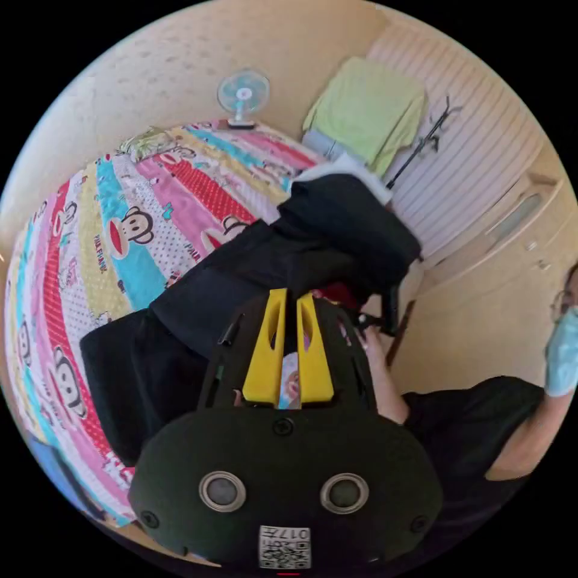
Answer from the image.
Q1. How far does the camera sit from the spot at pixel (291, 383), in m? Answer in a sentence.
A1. The spot at pixel (291, 383) lies at roughly 0.375 meters from the camera.

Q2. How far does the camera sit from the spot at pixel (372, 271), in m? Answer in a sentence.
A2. The spot at pixel (372, 271) lies at roughly 0.412 meters from the camera.

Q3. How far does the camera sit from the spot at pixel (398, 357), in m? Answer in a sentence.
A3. The spot at pixel (398, 357) lies at roughly 1.076 meters from the camera.

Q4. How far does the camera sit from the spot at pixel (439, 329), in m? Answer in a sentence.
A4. The spot at pixel (439, 329) lies at roughly 0.955 meters from the camera.

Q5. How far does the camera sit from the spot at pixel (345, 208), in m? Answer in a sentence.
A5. The spot at pixel (345, 208) lies at roughly 0.380 meters from the camera.

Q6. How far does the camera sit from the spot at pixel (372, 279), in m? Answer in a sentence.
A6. The spot at pixel (372, 279) lies at roughly 0.429 meters from the camera.

